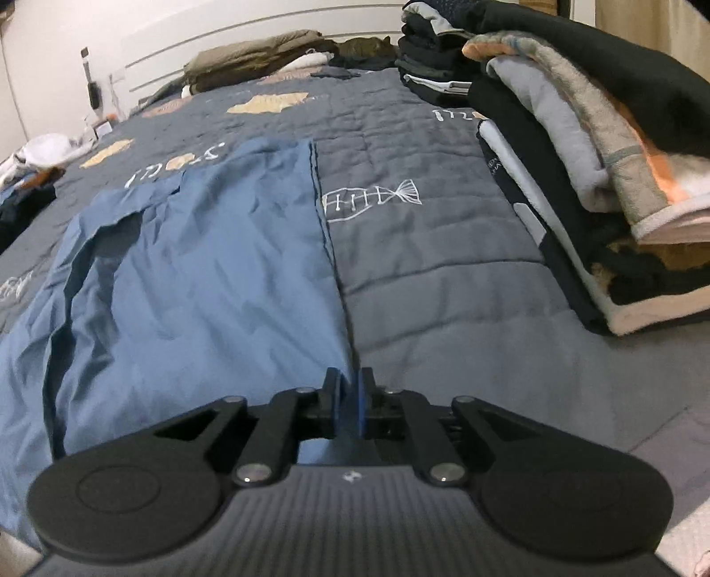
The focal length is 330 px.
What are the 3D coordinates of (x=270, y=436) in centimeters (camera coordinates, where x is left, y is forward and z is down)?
(1.9, 7.1, 3.2)

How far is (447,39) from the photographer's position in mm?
488

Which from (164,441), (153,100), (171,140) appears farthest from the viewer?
(153,100)

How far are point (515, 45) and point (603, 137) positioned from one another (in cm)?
14.8

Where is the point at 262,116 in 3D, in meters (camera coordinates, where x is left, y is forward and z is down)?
(0.193, 0.618, -0.391)

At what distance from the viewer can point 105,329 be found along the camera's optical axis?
0.674 ft

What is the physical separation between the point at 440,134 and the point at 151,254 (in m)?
0.406

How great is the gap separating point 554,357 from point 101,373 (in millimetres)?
303

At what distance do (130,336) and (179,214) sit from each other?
174mm

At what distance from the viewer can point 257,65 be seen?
111.7 centimetres

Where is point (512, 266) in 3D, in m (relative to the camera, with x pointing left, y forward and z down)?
(-0.121, 0.229, -0.024)

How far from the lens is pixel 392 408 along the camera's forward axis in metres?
0.096

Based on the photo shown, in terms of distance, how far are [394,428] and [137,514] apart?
0.072 metres

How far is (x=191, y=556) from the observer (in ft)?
0.114

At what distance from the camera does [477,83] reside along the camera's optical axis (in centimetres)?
33.4

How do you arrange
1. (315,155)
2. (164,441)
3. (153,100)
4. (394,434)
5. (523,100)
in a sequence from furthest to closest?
(153,100) → (315,155) → (523,100) → (394,434) → (164,441)

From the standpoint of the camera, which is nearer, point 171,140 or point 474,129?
point 474,129

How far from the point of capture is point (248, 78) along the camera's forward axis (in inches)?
44.92

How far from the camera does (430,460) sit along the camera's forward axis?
61 millimetres

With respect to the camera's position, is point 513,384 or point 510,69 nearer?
point 513,384

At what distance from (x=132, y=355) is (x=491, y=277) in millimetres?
261

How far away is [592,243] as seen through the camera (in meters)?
0.158

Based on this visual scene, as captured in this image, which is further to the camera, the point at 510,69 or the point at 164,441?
the point at 510,69
